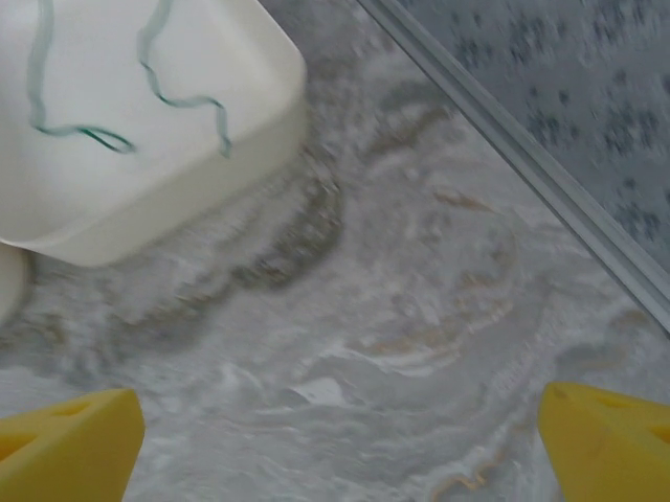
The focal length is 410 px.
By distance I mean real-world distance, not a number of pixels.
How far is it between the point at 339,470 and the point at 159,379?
0.148 m

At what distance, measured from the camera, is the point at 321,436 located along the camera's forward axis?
28.2 cm

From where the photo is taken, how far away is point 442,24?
1.423 ft

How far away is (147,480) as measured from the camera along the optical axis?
0.922ft

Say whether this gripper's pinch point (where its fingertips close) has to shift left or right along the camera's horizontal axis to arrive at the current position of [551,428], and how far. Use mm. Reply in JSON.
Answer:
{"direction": "right", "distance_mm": 47}

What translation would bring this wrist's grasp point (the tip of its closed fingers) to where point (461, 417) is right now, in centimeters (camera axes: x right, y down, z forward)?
(8.4, 7.8, 18.5)

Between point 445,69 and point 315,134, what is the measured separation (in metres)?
0.162

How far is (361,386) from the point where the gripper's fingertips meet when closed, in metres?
0.208

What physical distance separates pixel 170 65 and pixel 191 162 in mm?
198

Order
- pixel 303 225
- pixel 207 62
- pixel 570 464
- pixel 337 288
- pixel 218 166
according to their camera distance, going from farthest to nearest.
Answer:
pixel 207 62 > pixel 303 225 > pixel 337 288 > pixel 218 166 > pixel 570 464

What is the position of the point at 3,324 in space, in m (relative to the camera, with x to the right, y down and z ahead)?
(-0.270, 0.059, 0.328)

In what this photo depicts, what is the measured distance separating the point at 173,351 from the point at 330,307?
4.91 inches

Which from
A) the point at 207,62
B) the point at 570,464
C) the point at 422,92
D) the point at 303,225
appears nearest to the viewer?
the point at 570,464

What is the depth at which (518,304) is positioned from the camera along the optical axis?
0.989ft

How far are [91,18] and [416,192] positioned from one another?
1.339ft

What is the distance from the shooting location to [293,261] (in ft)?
1.079

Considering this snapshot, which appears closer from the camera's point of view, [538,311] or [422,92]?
[538,311]

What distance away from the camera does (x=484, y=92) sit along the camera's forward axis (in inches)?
16.23

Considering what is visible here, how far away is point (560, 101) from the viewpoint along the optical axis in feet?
1.155

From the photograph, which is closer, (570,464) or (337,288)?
(570,464)

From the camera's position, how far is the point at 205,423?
0.291 m

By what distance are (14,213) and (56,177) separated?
7.1cm

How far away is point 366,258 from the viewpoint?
0.324 meters

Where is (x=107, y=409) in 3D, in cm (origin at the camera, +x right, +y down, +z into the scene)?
(-4.7, 3.2, 8.2)

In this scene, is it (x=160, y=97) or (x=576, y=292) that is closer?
(x=576, y=292)

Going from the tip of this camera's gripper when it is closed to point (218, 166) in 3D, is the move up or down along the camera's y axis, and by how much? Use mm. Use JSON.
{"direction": "up", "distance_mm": 97}

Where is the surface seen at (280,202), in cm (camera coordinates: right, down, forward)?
(-4.8, -4.2, 34.9)
